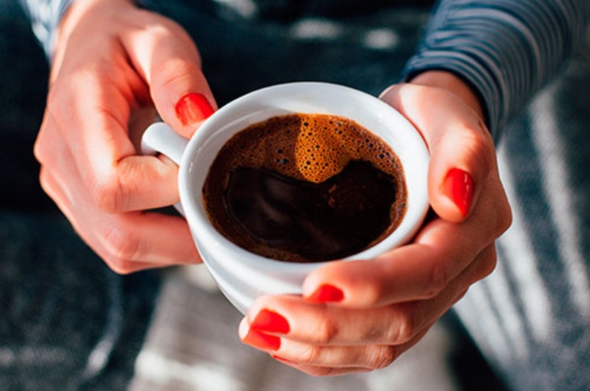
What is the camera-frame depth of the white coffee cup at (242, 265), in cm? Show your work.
Opposite edges: (190, 232), (414, 127)
Physical size across the line of sight ≈ 8.9 cm
Size in the image = √((414 − 190)² + (232 − 127)²) = 247 px
Focal length ≈ 880 px
Distance = focal length × physical size ÷ size in the image = 880 × 8.9 ÷ 247 = 31.7 cm
